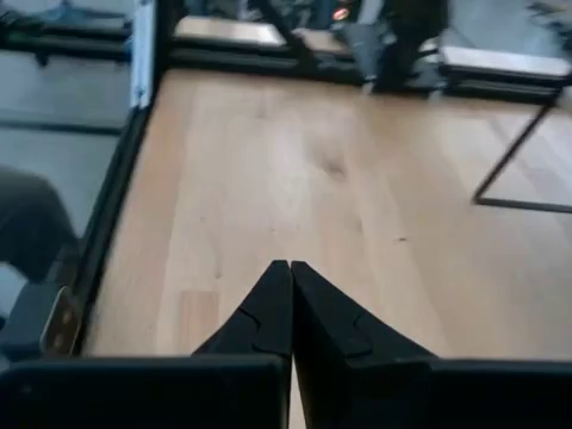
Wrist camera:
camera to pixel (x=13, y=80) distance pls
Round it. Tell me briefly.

The z-distance from the camera to pixel (x=13, y=80) is 1.85 m.

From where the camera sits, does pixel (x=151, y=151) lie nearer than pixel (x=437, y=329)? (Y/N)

N

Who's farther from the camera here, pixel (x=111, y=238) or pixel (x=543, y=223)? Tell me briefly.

Between pixel (x=111, y=238) and pixel (x=543, y=223), the one lying at greater depth is pixel (x=543, y=223).

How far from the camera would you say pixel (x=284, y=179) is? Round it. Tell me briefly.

Pixel (x=284, y=179) has a depth from the camera of 0.43 m.

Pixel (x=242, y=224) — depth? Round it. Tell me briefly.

The depth of pixel (x=242, y=224) is 0.38 m.

